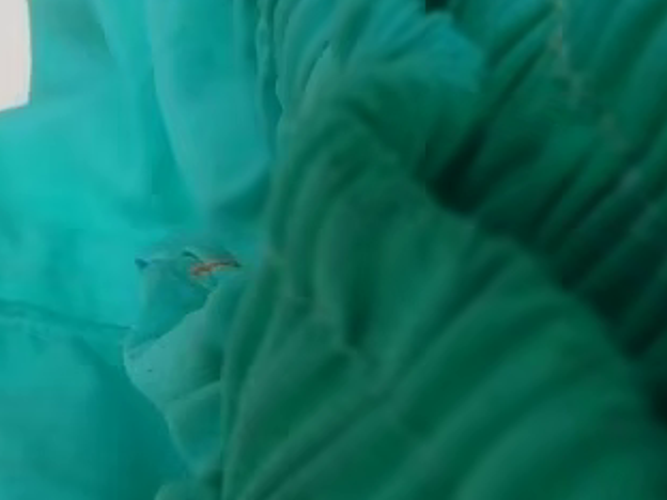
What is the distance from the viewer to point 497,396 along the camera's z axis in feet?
0.268

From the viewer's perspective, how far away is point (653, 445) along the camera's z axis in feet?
0.258

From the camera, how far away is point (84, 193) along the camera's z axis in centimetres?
17.8

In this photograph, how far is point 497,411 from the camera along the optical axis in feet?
0.266

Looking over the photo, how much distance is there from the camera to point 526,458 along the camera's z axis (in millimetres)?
78
